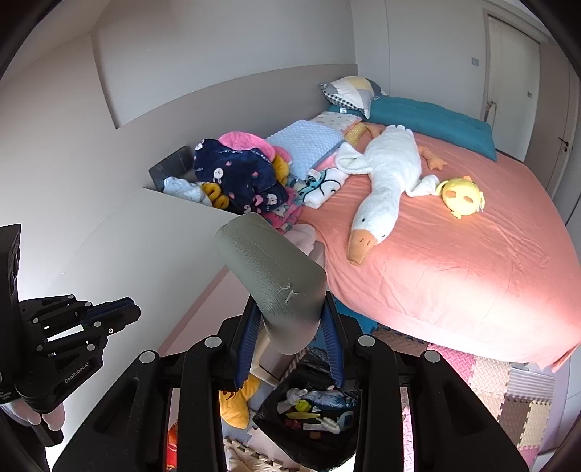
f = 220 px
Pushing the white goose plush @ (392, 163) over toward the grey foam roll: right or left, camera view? left
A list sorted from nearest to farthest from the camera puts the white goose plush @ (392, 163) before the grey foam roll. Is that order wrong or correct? wrong
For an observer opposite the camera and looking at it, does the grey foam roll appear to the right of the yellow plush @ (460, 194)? yes
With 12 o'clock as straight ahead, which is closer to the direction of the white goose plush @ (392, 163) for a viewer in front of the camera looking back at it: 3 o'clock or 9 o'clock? 9 o'clock
